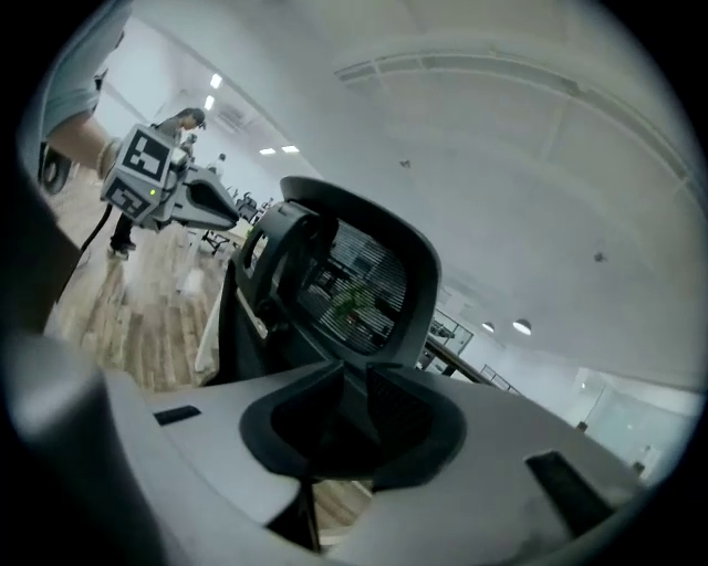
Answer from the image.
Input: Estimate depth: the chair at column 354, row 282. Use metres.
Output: The chair at column 354, row 282 sits 0.172 m from the camera.
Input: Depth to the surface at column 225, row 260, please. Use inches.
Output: The camera is separated from the surface at column 225, row 260 by 88.4 in.
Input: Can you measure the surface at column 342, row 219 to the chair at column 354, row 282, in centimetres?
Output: The actual distance between the surface at column 342, row 219 and the chair at column 354, row 282 is close to 6.5 cm.
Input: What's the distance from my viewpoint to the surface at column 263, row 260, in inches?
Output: The camera sees the surface at column 263, row 260 at a depth of 5.7 in.
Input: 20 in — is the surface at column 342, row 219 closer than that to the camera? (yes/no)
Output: Yes.
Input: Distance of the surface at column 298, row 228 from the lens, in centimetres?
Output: Measured from the camera, the surface at column 298, row 228 is 14.5 cm away.
